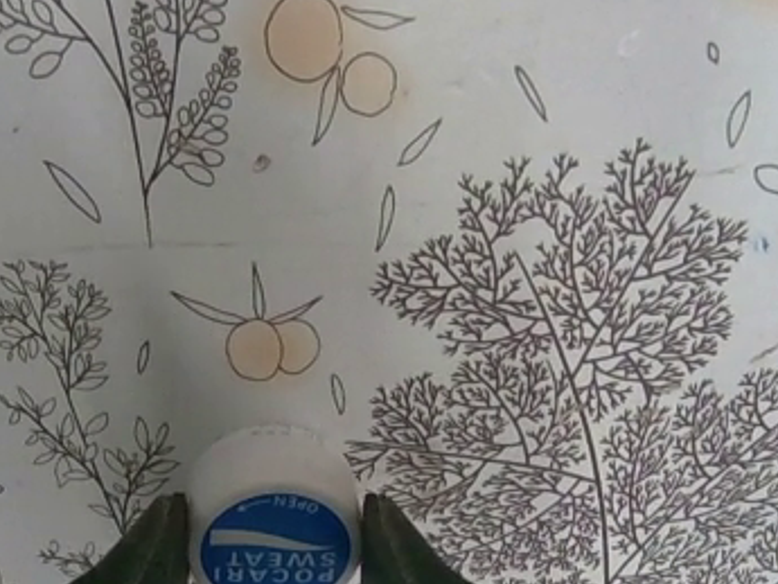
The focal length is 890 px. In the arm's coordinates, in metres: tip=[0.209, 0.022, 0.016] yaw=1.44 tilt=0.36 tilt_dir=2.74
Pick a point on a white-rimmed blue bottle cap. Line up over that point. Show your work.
White-rimmed blue bottle cap: at (271, 492)
Where the gripper would land: (276, 513)
Offset right in the image ~ -0.002 m
Offset up in the image ~ 0.013 m
Image right, in the arm's axes = (cos(yaw), sin(yaw)) = (cos(1.44), sin(1.44)) = (0.130, 0.991)
Image up, in the arm's axes = (-sin(yaw), cos(yaw)) = (-0.991, 0.130)
Move = offset right * image right + offset up * image up = -0.002 * (0.130, 0.991) + 0.013 * (-0.991, 0.130) = (-0.013, 0.000) m
Target = tip + move = (0.209, 0.022) + (-0.013, 0.000) = (0.196, 0.022) m
Distance to move = sqrt((-0.013)**2 + 0.000**2) = 0.013 m
Lined up before the move (within 0.02 m)? 0.013 < 0.02, so yes
